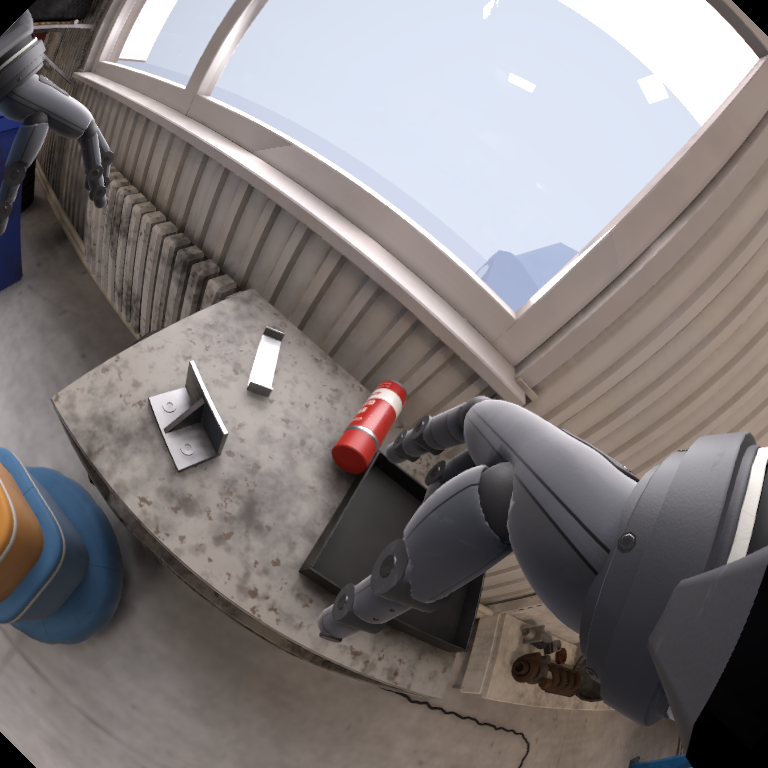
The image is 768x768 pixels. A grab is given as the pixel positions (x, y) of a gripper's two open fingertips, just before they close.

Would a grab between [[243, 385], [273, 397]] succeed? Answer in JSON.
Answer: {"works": true}

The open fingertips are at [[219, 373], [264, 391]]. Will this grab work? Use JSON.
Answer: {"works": false, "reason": "finger_hits_object"}

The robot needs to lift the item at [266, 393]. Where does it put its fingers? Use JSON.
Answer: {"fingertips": [[236, 382], [280, 400]]}

